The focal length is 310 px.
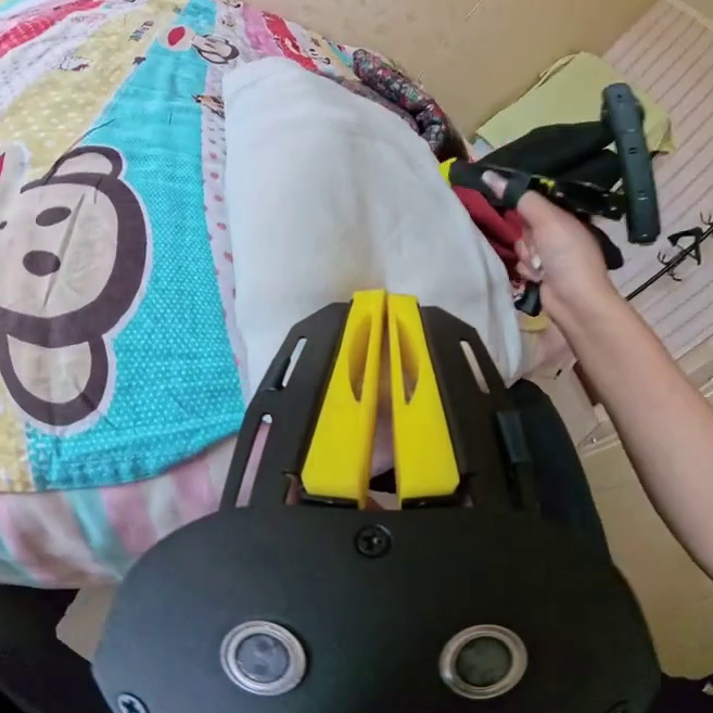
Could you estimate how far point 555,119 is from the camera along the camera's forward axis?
117.3 cm

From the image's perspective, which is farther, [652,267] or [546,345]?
[652,267]

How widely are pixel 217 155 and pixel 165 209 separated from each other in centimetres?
9.6

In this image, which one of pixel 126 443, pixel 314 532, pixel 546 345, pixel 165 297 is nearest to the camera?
pixel 314 532

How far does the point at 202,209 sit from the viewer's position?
18.6cm

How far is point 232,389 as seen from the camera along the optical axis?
14.4 centimetres

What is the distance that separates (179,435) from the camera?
12.3cm

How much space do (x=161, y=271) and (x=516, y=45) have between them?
206.6cm

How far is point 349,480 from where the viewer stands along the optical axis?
0.224 feet

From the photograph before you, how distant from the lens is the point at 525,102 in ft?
4.113

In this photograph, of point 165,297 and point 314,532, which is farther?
point 165,297

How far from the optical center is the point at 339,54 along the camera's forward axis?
0.764m

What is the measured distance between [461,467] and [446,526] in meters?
0.018

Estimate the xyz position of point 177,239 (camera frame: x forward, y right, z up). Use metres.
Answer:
(0.164, -0.113, 0.068)

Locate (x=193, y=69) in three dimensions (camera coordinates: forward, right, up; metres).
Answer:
(0.277, -0.251, 0.389)

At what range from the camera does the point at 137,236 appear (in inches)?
5.85

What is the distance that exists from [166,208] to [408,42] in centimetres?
158.6

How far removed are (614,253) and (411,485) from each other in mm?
603

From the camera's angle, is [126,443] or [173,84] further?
[173,84]

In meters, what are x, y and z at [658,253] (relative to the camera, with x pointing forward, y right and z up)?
(1.136, 1.718, 0.513)

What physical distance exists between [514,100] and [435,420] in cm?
222.6

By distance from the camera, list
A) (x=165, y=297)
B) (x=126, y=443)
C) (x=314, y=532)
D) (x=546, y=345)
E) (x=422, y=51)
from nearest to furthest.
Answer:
1. (x=314, y=532)
2. (x=126, y=443)
3. (x=165, y=297)
4. (x=546, y=345)
5. (x=422, y=51)

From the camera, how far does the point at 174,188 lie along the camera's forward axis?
17.8 cm
